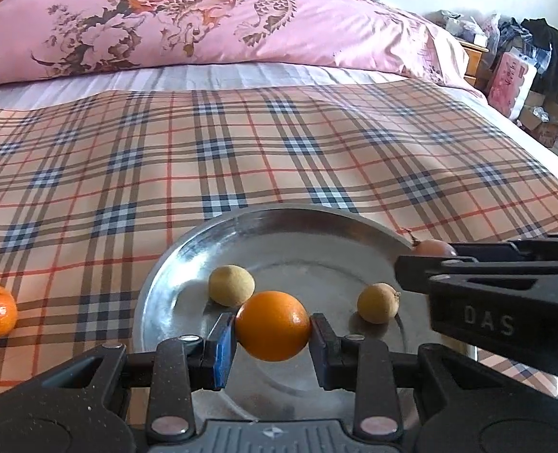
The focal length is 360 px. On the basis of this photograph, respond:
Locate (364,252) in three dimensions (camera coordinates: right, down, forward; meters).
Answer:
(0.068, 0.021, 0.276)

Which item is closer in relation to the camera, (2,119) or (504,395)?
(504,395)

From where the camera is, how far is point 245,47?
2.307ft

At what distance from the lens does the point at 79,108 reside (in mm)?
481

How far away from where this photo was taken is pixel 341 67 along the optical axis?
2.581 ft

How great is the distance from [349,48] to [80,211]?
74.2 cm

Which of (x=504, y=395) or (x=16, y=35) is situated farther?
(x=16, y=35)

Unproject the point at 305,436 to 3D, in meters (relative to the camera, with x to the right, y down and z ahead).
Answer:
(0.005, 0.038, 0.057)

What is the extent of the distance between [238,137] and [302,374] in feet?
0.926

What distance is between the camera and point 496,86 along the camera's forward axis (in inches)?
78.79

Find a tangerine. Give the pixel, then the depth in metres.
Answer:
(272,326), 0.136 metres

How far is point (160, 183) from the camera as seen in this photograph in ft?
1.083

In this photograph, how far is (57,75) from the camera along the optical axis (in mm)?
610

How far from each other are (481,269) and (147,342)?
17.0cm

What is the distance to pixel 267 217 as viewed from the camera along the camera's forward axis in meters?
0.279

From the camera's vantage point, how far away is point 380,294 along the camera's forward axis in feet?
0.746

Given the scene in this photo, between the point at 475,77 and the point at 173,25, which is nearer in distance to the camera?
the point at 173,25

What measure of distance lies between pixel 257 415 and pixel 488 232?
274 mm

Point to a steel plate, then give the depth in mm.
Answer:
(296, 230), 283 mm
